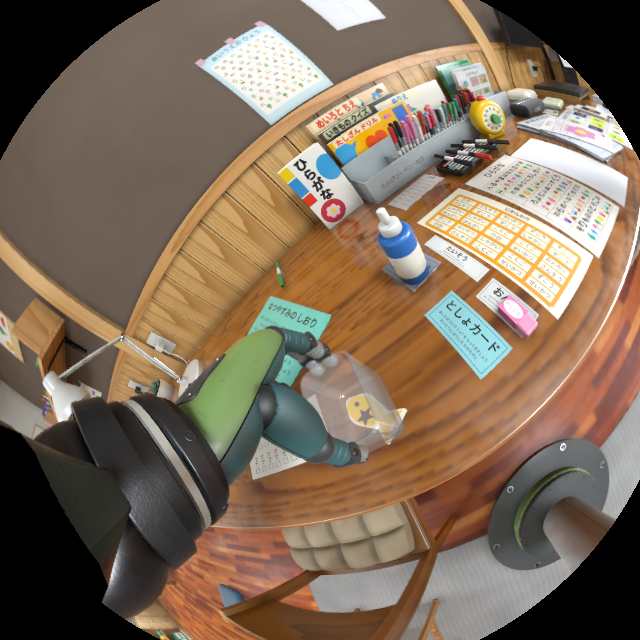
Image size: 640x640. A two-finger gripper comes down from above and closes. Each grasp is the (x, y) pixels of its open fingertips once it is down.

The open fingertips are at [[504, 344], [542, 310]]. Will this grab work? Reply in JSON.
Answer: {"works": true}

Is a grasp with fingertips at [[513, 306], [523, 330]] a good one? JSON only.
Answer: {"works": false, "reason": "too_narrow"}

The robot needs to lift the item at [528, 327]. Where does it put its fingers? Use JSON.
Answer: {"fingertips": [[504, 331], [528, 306]]}

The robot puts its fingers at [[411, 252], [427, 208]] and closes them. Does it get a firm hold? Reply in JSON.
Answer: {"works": false, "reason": "misses"}

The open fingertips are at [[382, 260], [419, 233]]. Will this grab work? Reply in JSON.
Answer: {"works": false, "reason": "misses"}

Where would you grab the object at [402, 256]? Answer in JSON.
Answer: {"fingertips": [[375, 243], [412, 221]]}

